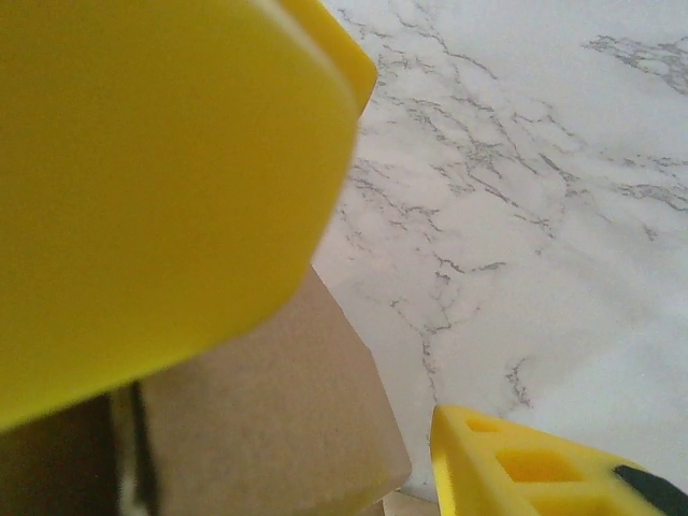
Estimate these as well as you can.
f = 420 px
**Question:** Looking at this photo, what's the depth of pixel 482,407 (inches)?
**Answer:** Approx. 6.4 in

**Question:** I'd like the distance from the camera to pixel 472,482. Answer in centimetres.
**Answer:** Approx. 6.6 cm

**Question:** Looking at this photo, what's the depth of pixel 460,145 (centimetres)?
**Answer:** Approx. 21.4 cm

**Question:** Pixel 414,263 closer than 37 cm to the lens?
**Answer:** Yes

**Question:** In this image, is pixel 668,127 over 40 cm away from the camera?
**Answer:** No

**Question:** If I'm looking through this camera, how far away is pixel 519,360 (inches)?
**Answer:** Approx. 6.5 in

